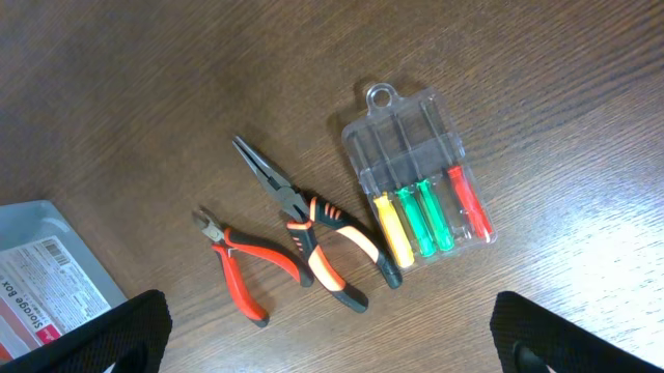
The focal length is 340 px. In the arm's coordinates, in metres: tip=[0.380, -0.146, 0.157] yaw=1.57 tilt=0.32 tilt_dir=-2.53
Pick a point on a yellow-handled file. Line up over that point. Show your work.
Yellow-handled file: pixel (390, 223)
Spot straight below the gripper: (369, 198)
Offset right in the picture ~ 0.015 m
Offset up in the picture ~ -0.017 m
Picture right, in the arm's axes = (cos(yaw), sin(yaw)) = (cos(1.57), sin(1.57)) = (0.001, 1.000)
Picture up, in the arm's axes = (-sin(yaw), cos(yaw)) = (-1.000, 0.001)
Move = offset right * picture right + offset up * picture up = 0.015 * (0.001, 1.000) + (-0.017) * (-1.000, 0.001) = (0.017, 0.015) m
Target = tip + move = (0.380, -0.146) + (0.017, 0.015) = (0.397, -0.131) m
Length of the move = sqrt(0.017**2 + 0.015**2) = 0.023 m
Already lined up (within 0.02 m)? 0.023 >= 0.02, so no
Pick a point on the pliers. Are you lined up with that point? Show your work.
Pliers: pixel (309, 211)
Spot straight below the gripper: (369, 198)
Offset right in the picture ~ -0.045 m
Offset up in the picture ~ -0.012 m
Picture right, in the arm's axes = (cos(yaw), sin(yaw)) = (cos(1.57), sin(1.57)) = (0.001, 1.000)
Picture up, in the arm's axes = (-sin(yaw), cos(yaw)) = (-1.000, 0.001)
Move = offset right * picture right + offset up * picture up = -0.045 * (0.001, 1.000) + (-0.012) * (-1.000, 0.001) = (0.012, -0.045) m
Target = tip + move = (0.380, -0.146) + (0.012, -0.045) = (0.392, -0.191) m
Length of the move = sqrt(0.012**2 + (-0.045)**2) = 0.047 m
Lined up (within 0.02 m)? 0.047 >= 0.02, so no
